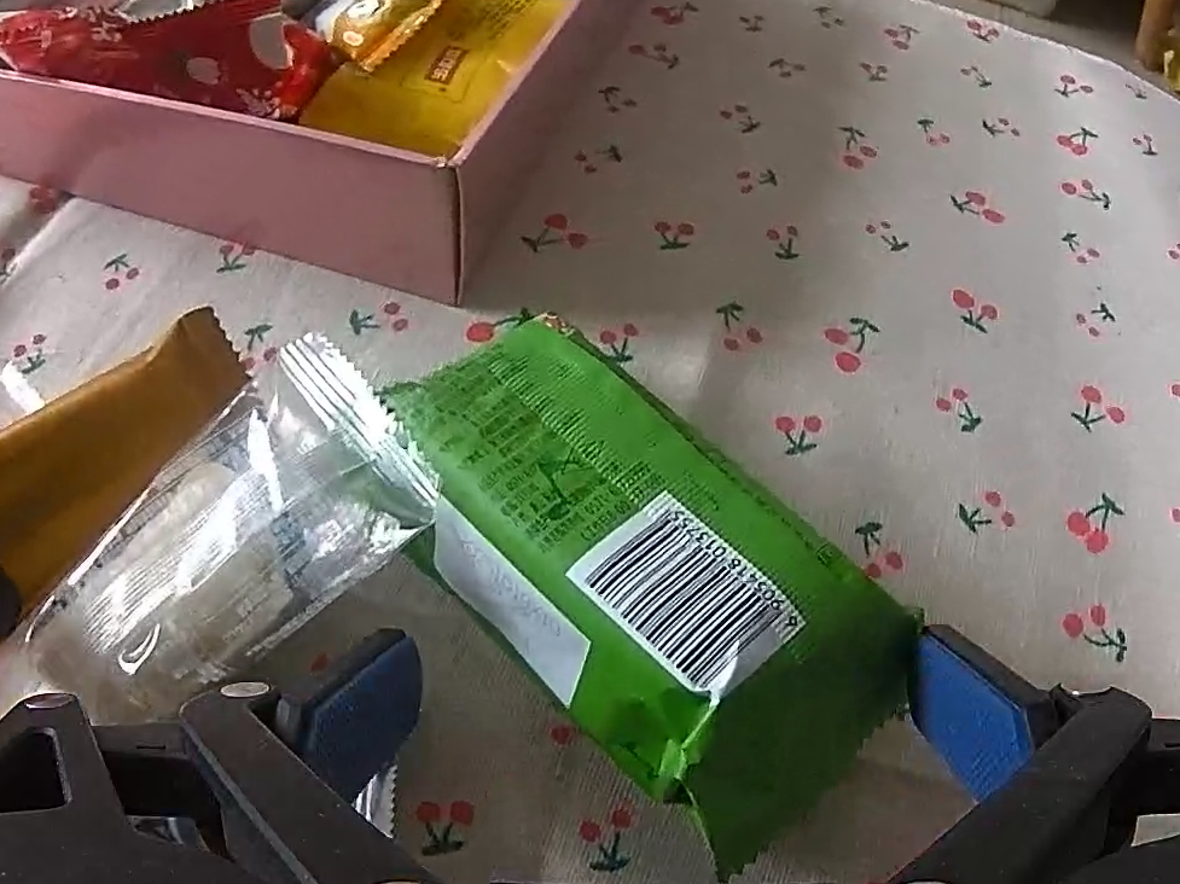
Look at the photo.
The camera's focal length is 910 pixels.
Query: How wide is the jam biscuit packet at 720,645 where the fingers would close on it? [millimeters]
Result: 47
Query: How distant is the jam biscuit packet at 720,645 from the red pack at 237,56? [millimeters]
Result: 181
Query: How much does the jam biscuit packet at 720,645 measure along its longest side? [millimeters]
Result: 95
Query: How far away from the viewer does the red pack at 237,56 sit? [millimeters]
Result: 193
